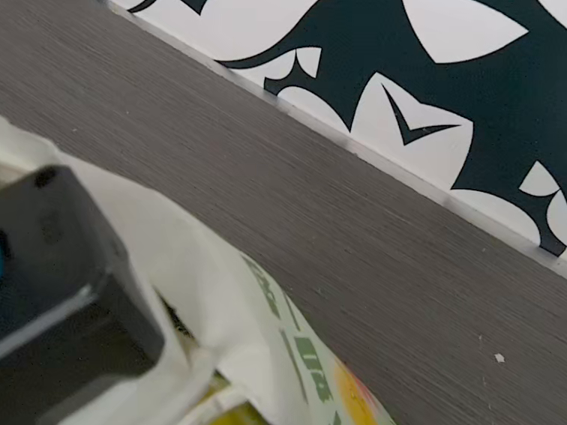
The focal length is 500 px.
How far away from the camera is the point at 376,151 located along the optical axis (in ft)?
1.809

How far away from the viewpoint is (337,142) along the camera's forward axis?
1.831 feet

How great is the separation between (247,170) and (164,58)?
182 millimetres

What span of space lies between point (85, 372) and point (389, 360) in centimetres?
35.1

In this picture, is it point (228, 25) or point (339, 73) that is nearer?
point (339, 73)

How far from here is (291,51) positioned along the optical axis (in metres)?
0.540

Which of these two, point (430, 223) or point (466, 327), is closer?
point (466, 327)

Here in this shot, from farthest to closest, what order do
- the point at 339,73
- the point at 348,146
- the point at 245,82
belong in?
the point at 245,82 → the point at 348,146 → the point at 339,73

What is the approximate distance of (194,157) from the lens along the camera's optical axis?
0.500 meters

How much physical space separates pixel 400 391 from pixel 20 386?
353mm

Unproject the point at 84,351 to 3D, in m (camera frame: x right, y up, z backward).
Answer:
(-0.030, -0.020, -0.080)

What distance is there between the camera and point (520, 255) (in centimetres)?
46.8

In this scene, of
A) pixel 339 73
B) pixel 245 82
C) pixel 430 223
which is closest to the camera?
pixel 430 223

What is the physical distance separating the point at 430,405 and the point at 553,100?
0.252 m

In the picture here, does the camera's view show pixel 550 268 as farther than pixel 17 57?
No

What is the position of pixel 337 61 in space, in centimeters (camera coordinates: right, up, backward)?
(5.6, 14.8, -51.3)

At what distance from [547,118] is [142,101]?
1.298 feet

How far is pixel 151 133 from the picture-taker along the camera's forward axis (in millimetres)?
513

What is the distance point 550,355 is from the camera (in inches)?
16.39

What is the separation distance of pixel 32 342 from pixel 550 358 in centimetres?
43.4

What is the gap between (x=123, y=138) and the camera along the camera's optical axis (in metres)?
0.507

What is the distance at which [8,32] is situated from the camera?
58.1 cm

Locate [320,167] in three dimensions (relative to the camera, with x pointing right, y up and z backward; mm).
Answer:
(37, 43, -507)
